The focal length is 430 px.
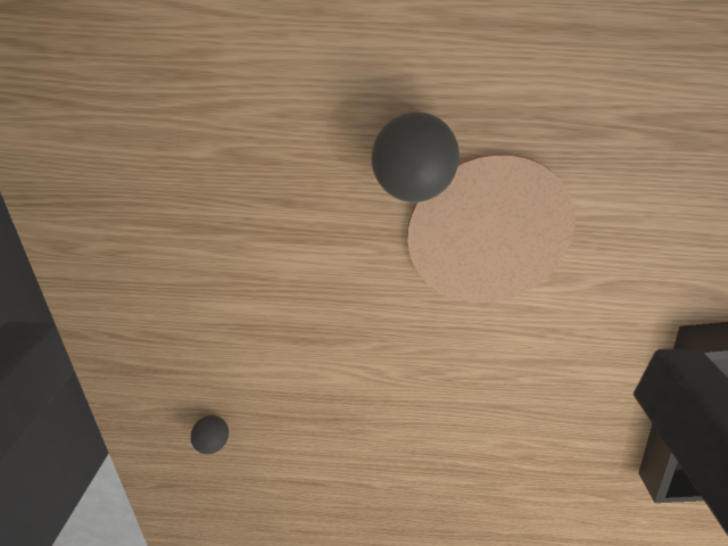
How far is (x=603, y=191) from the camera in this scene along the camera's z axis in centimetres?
22.3

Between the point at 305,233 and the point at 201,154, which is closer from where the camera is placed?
the point at 201,154

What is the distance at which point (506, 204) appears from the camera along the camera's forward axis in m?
0.225

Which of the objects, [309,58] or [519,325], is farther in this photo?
[519,325]

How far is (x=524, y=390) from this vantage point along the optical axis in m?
0.299

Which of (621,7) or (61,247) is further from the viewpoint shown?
(61,247)

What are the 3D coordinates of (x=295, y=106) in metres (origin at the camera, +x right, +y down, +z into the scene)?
(-0.033, -0.080, 0.207)

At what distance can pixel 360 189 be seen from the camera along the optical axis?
228 millimetres

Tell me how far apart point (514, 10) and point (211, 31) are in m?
0.132

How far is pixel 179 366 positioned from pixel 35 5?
0.214m

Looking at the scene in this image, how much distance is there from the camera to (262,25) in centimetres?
19.0

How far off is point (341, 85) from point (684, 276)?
21.8cm

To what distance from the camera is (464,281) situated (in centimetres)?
25.0

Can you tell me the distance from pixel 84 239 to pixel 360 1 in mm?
197

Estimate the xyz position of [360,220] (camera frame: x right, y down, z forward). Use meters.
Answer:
(-0.002, -0.029, 0.237)

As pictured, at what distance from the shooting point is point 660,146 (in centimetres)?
21.0

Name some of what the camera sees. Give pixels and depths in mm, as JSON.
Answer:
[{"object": "coaster", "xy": [491, 229], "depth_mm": 232}, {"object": "ball", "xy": [415, 157], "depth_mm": 179}]

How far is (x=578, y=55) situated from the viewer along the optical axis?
191mm
